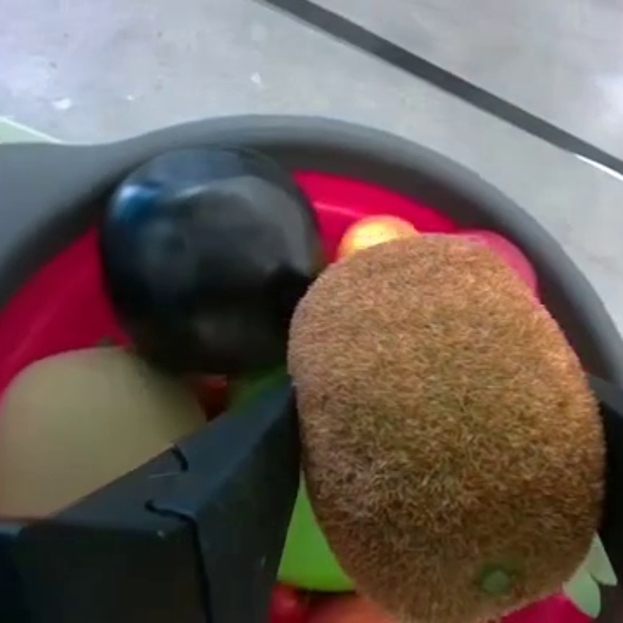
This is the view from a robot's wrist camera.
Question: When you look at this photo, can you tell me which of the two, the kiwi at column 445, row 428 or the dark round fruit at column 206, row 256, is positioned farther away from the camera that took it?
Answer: The dark round fruit

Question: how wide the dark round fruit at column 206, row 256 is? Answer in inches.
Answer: 2in

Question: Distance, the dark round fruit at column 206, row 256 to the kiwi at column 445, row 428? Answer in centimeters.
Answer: 7cm

